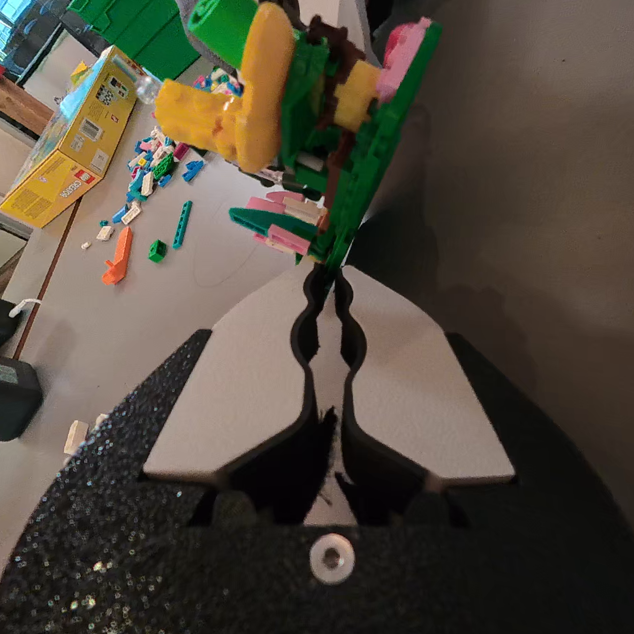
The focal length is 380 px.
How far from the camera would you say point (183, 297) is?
268mm

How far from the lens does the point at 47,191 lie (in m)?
0.551

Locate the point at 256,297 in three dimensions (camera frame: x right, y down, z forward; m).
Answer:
(-0.017, -0.006, 0.108)

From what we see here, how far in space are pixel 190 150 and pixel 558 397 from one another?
383mm

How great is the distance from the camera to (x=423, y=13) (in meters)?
0.231

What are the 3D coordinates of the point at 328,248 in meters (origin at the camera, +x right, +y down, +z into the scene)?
(0.004, -0.024, 0.129)

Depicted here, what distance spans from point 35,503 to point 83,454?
0.905 ft

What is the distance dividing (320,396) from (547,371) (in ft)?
0.286

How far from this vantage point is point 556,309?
0.121 metres

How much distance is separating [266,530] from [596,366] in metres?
0.106

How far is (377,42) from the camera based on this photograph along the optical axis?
0.250 meters

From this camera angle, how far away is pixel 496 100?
0.169 m

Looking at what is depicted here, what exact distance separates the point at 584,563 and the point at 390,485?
0.098 feet

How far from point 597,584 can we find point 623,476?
6.2 centimetres

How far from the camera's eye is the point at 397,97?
0.093 meters

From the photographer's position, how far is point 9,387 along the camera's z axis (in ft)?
1.053

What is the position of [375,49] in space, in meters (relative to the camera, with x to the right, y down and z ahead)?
(0.041, -0.186, 0.249)

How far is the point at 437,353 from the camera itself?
0.290 ft
